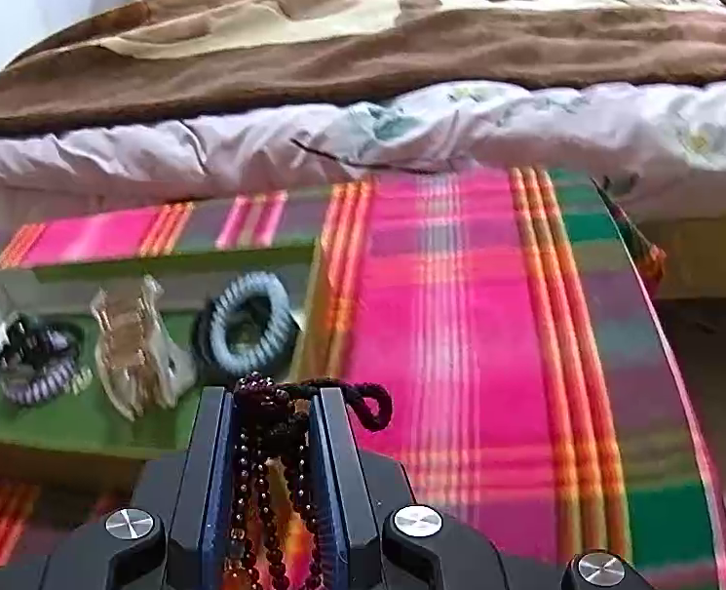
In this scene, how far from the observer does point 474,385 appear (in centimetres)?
28.4

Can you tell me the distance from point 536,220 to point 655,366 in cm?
13.6

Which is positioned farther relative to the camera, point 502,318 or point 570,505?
point 502,318

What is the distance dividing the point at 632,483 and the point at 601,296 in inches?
4.61

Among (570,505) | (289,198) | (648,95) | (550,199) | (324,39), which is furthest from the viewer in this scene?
(324,39)

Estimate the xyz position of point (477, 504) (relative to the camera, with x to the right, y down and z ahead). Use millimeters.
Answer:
(49, 86, 235)

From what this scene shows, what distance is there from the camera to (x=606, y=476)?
9.18 inches

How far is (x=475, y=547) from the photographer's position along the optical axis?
0.233 ft

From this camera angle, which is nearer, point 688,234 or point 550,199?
point 550,199

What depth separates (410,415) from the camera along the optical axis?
0.276 m

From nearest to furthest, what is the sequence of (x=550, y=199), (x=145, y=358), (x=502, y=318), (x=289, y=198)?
(x=145, y=358)
(x=502, y=318)
(x=550, y=199)
(x=289, y=198)

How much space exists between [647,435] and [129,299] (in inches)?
10.32

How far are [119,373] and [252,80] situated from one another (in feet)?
2.005

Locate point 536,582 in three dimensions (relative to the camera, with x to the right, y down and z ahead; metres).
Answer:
(0.024, 0.037, 0.070)

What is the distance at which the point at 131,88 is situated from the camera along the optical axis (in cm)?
83.0

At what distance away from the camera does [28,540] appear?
237 mm

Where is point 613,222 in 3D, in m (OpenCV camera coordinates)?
(0.164, -0.044, 0.364)

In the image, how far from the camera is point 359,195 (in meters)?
0.429

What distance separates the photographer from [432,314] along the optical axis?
0.326 m

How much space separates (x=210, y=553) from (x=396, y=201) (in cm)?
36.2

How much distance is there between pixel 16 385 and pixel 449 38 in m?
0.754

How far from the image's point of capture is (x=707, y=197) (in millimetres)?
582

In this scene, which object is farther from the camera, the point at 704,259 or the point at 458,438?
the point at 704,259
